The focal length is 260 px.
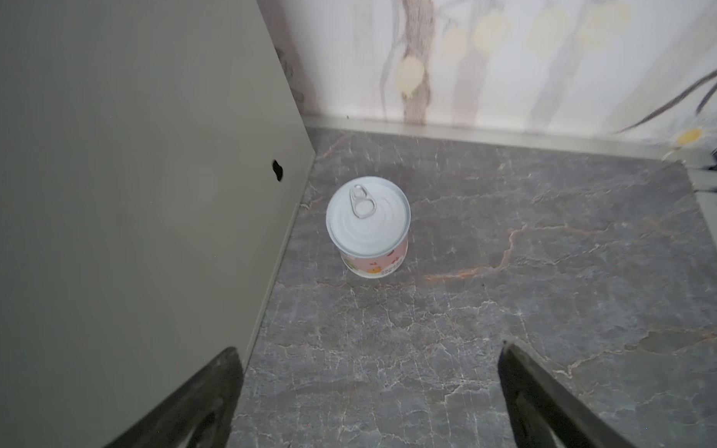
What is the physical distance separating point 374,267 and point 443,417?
126 millimetres

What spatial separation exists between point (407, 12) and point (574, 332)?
0.335 m

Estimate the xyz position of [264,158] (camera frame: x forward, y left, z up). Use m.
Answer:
(0.237, 0.084, 0.056)

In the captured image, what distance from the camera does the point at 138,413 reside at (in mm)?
153

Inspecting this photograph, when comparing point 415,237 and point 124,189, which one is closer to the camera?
point 124,189

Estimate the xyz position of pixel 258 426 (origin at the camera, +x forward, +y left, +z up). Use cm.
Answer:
(23.1, 8.4, -16.0)

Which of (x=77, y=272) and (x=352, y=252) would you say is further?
(x=352, y=252)

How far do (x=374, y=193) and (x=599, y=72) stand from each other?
0.281m

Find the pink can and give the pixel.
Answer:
[368,225]

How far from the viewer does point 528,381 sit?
77 mm

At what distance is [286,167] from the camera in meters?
0.278

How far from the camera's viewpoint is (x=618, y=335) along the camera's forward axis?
0.221m

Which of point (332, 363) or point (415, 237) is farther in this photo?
point (415, 237)

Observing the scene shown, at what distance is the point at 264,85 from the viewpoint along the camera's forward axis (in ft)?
0.731

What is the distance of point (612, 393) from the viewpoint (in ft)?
0.675

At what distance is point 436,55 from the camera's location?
0.975 feet

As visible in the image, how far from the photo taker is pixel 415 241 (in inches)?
11.11

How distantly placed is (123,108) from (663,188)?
46.7cm
